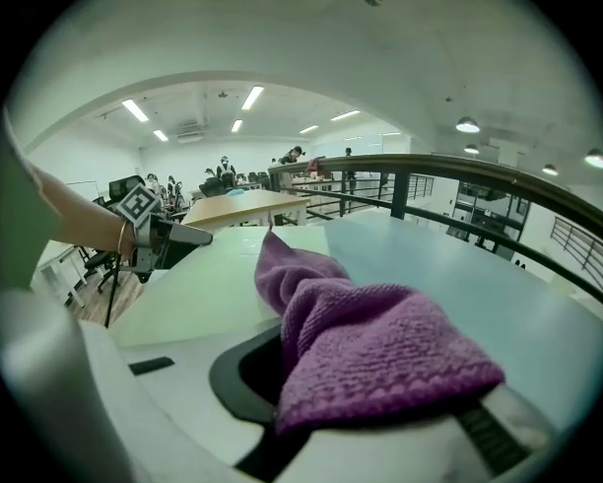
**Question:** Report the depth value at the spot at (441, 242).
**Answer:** 34.8 centimeters

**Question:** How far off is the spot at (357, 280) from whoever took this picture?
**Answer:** 24.8 centimeters

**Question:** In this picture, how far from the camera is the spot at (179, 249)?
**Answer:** 23.9 centimeters

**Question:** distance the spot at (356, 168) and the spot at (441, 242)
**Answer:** 56.7 centimeters

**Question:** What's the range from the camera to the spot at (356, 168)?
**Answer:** 72.8 centimeters

